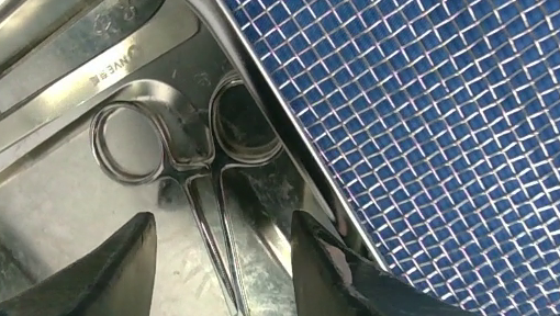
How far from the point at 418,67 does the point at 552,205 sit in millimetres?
64

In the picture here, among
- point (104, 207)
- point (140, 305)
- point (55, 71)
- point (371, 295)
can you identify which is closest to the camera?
point (371, 295)

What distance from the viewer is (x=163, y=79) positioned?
14.2cm

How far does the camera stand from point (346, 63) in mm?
143

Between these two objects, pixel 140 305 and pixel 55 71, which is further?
pixel 55 71

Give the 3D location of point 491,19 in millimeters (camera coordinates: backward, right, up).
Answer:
(-139, 58, 39)

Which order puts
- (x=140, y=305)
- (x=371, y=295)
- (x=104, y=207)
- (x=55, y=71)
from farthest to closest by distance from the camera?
(x=104, y=207), (x=55, y=71), (x=140, y=305), (x=371, y=295)

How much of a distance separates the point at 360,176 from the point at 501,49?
54 mm

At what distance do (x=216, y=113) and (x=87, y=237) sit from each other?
2.66 inches

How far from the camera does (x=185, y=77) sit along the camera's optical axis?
5.57 inches

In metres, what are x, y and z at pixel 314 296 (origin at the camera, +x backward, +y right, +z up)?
(-0.106, 0.007, -0.031)

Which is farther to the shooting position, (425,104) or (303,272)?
(425,104)

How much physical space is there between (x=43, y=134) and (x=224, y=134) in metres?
0.060

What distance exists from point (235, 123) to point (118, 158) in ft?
0.135

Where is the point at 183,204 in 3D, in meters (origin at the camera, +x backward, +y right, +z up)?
(-0.158, -0.033, -0.016)

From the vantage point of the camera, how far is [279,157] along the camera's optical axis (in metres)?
0.152

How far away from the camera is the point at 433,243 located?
0.166 m

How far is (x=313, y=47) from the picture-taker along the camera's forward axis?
0.461 ft

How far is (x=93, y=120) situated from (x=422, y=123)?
103 millimetres

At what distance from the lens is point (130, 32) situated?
0.135 meters

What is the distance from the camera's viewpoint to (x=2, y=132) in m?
0.147

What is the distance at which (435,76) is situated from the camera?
0.474ft

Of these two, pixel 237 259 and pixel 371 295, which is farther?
pixel 237 259
